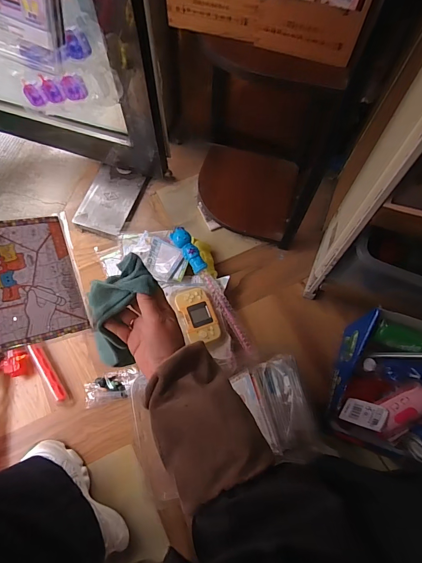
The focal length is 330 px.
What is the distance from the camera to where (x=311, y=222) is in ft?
2.824

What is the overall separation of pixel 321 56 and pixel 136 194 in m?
0.533

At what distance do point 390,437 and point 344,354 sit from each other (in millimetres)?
169

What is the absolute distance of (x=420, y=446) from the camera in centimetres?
53.1

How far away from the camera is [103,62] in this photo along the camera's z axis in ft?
2.096

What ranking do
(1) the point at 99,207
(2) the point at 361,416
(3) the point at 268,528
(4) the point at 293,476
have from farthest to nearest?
(1) the point at 99,207 > (2) the point at 361,416 > (4) the point at 293,476 > (3) the point at 268,528

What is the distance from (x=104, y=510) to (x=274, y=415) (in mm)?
365

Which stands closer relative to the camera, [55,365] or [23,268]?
[23,268]

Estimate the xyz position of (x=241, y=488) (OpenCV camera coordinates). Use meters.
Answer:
(0.029, 0.195, 0.293)

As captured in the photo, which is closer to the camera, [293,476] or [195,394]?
[293,476]

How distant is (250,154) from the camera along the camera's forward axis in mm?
935

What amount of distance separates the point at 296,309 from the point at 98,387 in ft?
1.557

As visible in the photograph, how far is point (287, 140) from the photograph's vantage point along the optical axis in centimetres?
90.0

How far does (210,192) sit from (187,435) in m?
0.667

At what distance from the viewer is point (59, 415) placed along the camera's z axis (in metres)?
0.669

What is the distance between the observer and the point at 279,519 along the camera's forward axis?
0.261m

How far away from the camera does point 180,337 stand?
391 mm

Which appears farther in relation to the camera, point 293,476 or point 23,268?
point 23,268

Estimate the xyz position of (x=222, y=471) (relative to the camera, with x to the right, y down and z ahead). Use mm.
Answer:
(11, 182, 298)

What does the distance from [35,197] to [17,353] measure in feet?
1.449

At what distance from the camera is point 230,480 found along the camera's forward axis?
0.972 feet

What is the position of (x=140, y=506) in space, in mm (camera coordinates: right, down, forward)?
(-141, 447, 604)

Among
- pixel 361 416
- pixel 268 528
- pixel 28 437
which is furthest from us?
pixel 28 437
